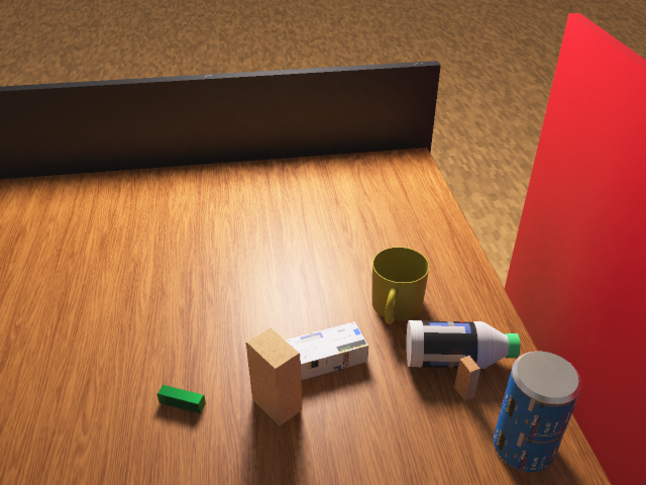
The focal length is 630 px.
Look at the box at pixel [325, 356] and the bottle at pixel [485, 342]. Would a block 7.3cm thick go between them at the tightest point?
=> no
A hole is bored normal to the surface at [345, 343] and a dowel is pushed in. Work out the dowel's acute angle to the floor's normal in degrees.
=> 0
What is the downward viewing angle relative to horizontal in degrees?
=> 38
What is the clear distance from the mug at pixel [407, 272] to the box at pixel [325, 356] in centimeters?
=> 3.7
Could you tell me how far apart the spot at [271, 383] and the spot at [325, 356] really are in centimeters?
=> 10.0
